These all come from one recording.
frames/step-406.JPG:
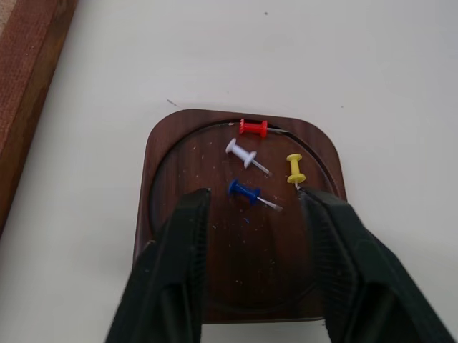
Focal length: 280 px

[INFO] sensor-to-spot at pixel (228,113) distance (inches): 5.5
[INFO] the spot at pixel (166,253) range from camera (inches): 2.5
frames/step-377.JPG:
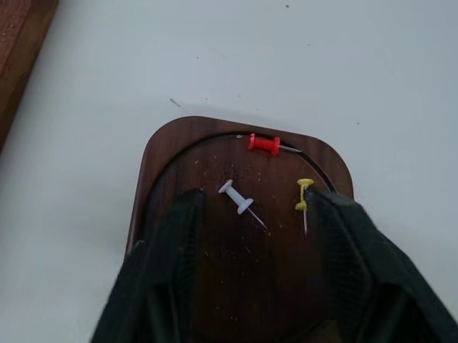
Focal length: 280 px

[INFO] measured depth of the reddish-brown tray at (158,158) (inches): 4.4
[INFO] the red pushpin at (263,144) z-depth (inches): 4.9
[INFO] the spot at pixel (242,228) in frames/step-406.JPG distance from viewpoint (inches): 4.8
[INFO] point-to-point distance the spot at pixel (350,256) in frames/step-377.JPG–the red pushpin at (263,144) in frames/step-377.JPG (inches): 2.6
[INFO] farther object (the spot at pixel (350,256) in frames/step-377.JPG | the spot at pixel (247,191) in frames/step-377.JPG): spot at pixel (247,191) in frames/step-377.JPG
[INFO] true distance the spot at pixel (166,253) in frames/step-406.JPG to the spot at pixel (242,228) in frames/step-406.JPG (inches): 2.4
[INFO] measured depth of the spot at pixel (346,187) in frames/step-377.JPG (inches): 5.2
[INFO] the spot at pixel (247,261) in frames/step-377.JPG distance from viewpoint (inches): 4.3
